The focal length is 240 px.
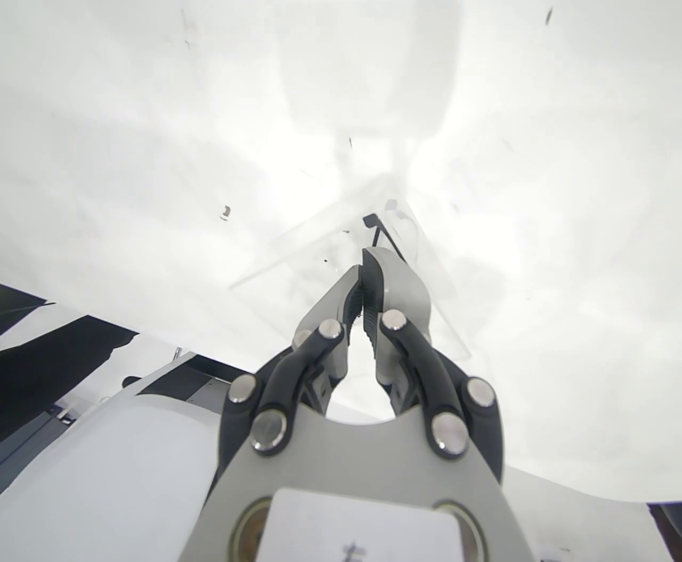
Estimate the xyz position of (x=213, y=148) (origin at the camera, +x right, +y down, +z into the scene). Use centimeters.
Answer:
(-7.6, -5.9, 12.3)

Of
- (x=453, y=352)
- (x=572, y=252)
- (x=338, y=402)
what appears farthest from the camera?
(x=338, y=402)

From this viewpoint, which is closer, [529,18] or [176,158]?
[529,18]

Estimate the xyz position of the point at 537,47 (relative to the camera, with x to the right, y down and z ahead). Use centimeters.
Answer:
(6.0, -7.4, 8.1)

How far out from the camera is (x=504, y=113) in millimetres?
93

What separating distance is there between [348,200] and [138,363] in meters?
2.52

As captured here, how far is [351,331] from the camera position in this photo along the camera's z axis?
0.19 meters

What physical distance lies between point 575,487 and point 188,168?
0.50 metres

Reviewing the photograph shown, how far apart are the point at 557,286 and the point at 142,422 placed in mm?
432

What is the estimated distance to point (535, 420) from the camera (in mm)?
216

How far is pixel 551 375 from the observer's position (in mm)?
177

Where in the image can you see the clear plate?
(298,256)

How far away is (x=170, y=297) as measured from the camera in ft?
0.69

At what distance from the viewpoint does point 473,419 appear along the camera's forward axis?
6.5cm

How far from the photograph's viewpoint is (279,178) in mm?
126

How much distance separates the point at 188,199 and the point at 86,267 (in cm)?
15.4

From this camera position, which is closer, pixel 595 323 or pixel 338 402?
pixel 595 323

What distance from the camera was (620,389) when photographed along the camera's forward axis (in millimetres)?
173
